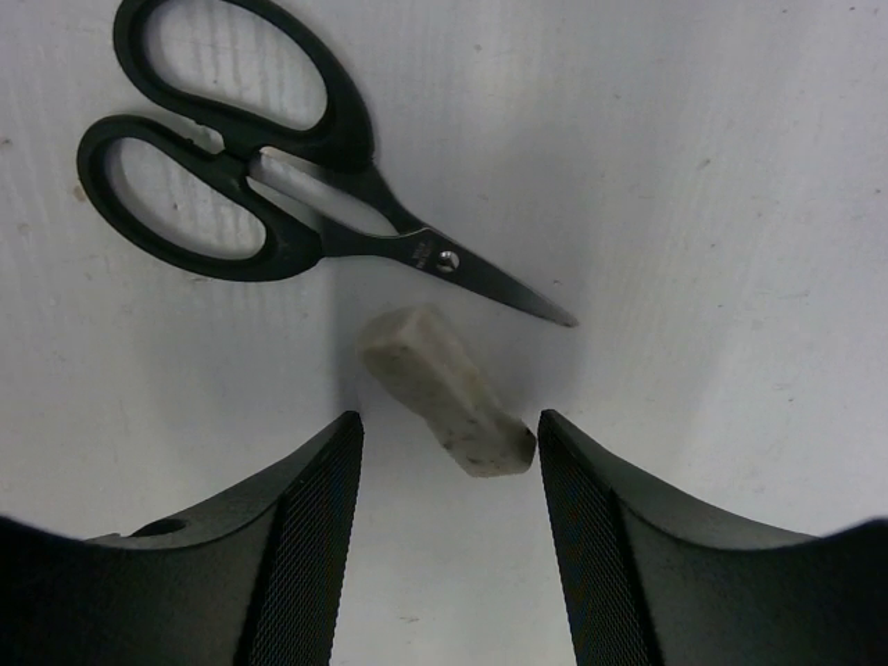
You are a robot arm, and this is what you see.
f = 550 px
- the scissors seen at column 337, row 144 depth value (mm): 114
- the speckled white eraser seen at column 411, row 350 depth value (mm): 131
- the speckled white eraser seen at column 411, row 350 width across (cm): 2
